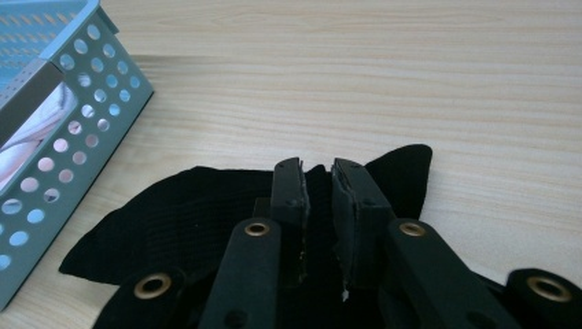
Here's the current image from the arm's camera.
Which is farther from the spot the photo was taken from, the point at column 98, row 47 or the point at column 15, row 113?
point at column 98, row 47

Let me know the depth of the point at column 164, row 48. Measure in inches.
12.0

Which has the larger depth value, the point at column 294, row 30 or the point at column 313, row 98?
point at column 294, row 30

